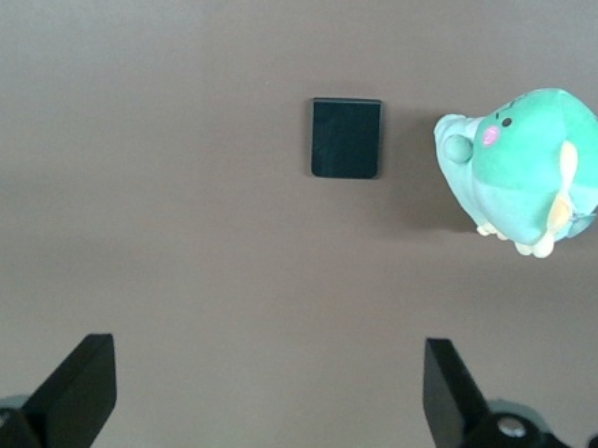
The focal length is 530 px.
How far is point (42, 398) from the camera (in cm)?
11.5
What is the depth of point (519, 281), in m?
0.588
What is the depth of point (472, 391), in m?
0.117
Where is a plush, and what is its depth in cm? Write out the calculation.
Location: (530, 169)
Edge pixels: (508, 101), (551, 250)
Apparent span = √((551 - 508)² + (250 - 101)²) = 155 px
Physical span ≈ 12.1 cm
Depth = focal length · physical span / apparent span = 530 · 12.1 / 155 = 41.4 cm
